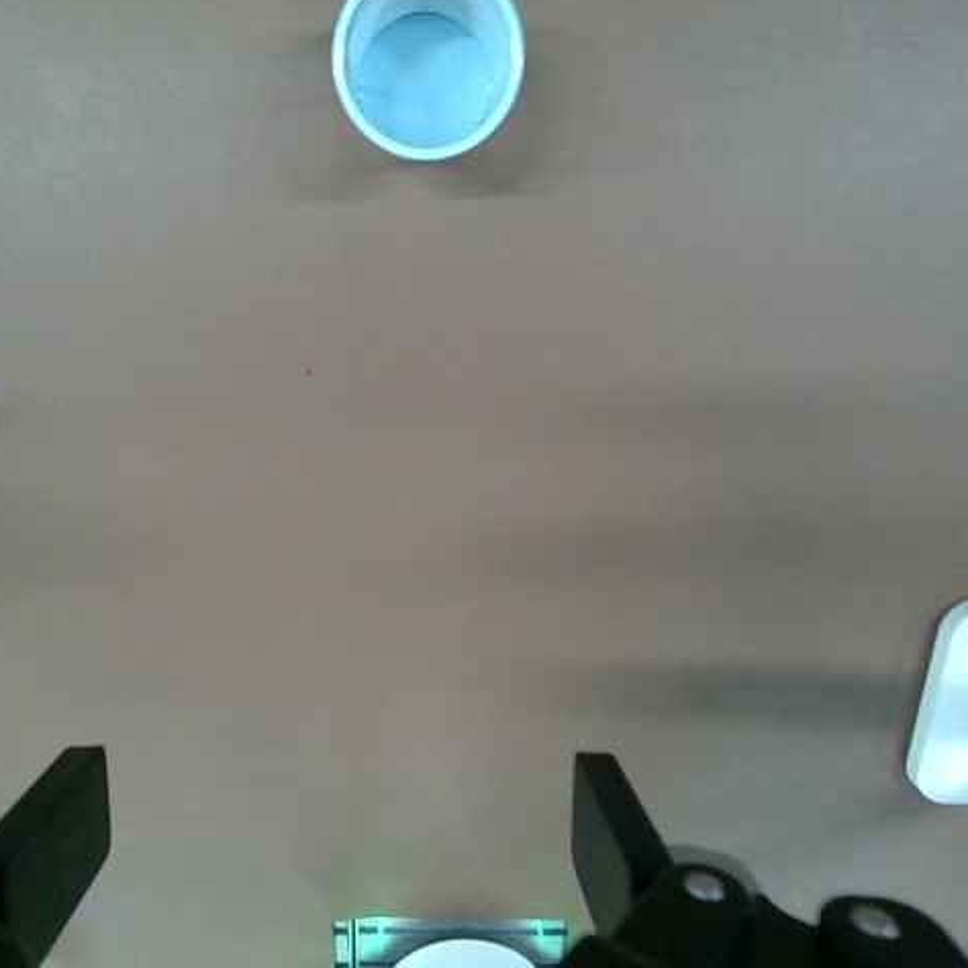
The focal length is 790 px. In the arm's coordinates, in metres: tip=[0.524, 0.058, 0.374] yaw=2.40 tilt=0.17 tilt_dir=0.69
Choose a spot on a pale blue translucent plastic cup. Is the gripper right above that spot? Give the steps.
Pale blue translucent plastic cup: pixel (425, 58)
Going straight down, the gripper lands at: (392, 412)
Offset right in the picture: about 0.023 m
Offset up in the picture: about 0.212 m
Picture right, in the arm's axes = (cos(yaw), sin(yaw)) = (cos(2.40), sin(2.40)) = (-0.737, 0.675)
Picture up, in the arm's axes = (-sin(yaw), cos(yaw)) = (-0.675, -0.737)
Move = offset right * picture right + offset up * picture up = 0.023 * (-0.737, 0.675) + 0.212 * (-0.675, -0.737) = (-0.160, -0.141) m
New position = tip + move = (0.524, 0.058) + (-0.160, -0.141) = (0.364, -0.083) m
Length of the move = sqrt((-0.160)^2 + (-0.141)^2) = 0.213 m
Lined up (within 0.02 m)? 0.213 >= 0.02, so no
